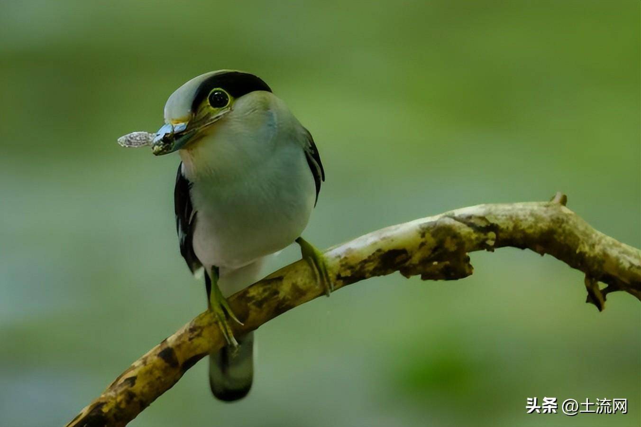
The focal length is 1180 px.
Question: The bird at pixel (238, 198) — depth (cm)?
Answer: 51.0 centimetres

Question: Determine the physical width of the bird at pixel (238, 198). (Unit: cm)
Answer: 6.3 centimetres

